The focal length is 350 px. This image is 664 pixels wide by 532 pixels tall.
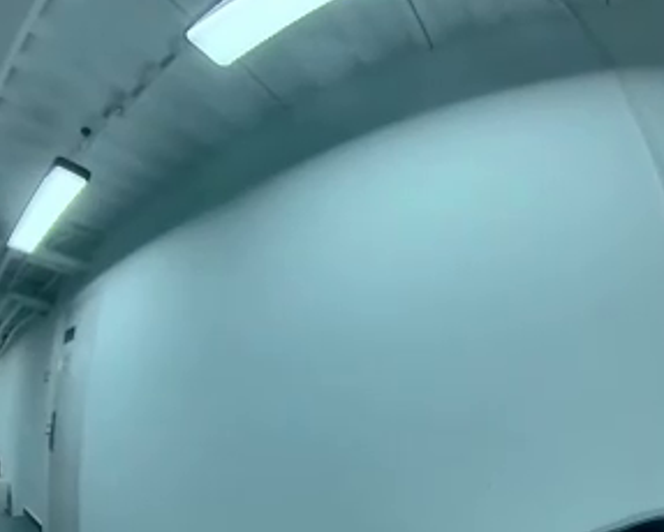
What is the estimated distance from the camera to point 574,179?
2.941 feet

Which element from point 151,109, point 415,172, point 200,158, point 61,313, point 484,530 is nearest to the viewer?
point 484,530

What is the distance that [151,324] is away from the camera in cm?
181.4

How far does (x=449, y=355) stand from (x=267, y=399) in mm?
654

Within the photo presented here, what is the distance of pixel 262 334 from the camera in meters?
1.29

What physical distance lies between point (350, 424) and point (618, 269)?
83.9cm

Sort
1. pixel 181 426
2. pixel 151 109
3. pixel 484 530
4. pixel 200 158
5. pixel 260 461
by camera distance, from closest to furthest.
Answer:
pixel 484 530, pixel 260 461, pixel 181 426, pixel 151 109, pixel 200 158

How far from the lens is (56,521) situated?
6.328 feet

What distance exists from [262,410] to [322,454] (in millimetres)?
301

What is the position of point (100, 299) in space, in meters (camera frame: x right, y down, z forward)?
(-1.727, 0.158, 2.427)

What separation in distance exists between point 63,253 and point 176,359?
2.04m

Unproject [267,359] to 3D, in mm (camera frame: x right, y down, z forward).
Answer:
(-237, 327, 1226)

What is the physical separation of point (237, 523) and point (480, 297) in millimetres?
1126

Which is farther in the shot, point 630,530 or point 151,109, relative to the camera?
point 151,109

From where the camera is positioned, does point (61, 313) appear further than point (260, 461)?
Yes

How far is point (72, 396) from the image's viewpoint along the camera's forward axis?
2257 mm

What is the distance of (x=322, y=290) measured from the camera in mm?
1210

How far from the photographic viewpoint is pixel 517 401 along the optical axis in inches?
28.74

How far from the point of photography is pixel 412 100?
4.511 feet

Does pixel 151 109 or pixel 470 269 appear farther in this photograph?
pixel 151 109

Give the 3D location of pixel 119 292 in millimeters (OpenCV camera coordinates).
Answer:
(-1436, 110, 2238)

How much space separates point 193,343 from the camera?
4.998ft

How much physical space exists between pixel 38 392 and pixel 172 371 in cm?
275.3
